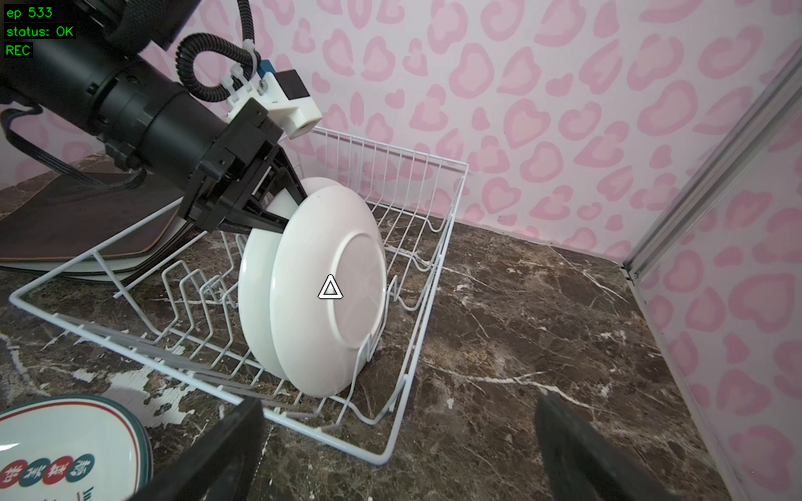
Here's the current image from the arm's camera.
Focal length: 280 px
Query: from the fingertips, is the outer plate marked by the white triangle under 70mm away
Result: no
